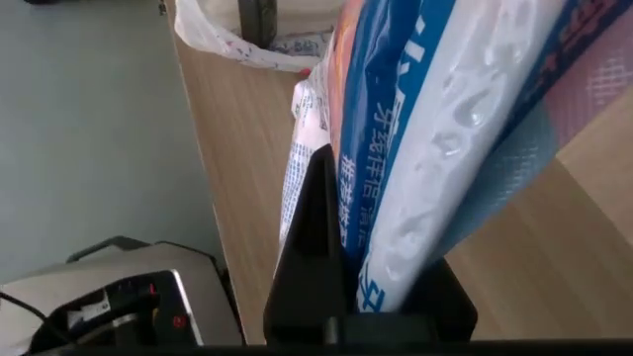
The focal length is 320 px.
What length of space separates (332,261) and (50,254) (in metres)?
1.32

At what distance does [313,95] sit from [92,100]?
5.262 ft

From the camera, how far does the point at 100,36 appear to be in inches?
62.28

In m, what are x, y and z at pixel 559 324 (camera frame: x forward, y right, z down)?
(0.361, 0.272, 0.167)

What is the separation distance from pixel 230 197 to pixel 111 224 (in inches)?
37.24

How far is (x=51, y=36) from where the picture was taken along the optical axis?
60.79 inches

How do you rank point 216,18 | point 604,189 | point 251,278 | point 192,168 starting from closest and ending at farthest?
point 251,278 → point 604,189 → point 216,18 → point 192,168

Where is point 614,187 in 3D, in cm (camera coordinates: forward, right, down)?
(41.5, 38.3, 1.4)

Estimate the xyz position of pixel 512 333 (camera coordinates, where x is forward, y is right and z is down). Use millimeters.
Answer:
(350, 213, 171)

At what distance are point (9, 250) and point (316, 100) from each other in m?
1.34

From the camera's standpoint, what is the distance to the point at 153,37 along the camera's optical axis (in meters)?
1.62

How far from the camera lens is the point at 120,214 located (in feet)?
3.70

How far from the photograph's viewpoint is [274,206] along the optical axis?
396 mm

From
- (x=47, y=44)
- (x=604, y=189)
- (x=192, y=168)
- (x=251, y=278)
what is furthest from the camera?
(x=47, y=44)

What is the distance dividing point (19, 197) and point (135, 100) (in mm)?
554

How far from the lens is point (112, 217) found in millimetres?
1123

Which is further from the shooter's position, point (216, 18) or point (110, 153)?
point (110, 153)

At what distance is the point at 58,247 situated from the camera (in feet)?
3.44

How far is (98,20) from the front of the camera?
1.64 meters

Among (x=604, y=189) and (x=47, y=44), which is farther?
(x=47, y=44)

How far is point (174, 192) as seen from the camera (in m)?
1.19

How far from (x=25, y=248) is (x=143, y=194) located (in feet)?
1.26

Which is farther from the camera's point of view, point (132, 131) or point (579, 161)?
point (132, 131)
